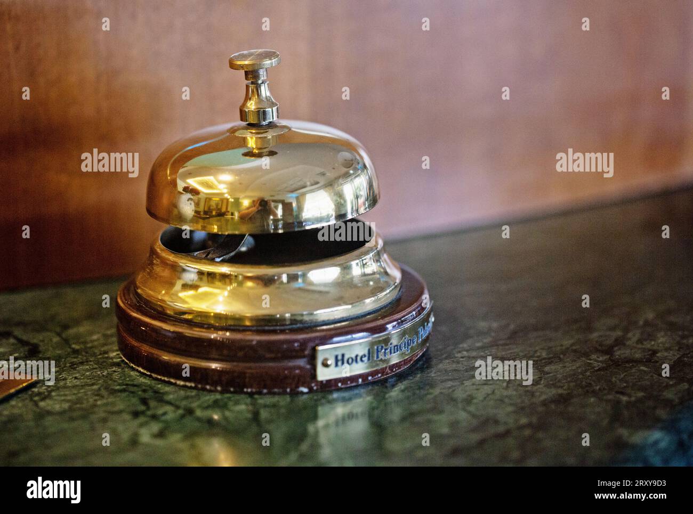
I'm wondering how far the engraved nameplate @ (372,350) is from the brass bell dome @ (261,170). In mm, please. 71 millimeters
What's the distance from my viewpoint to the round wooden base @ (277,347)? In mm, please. 389 millimeters
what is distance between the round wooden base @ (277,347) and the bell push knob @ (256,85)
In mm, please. 95 millimeters
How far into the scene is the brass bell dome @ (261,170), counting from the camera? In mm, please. 396 millimeters
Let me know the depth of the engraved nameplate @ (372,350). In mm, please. 401 millimeters
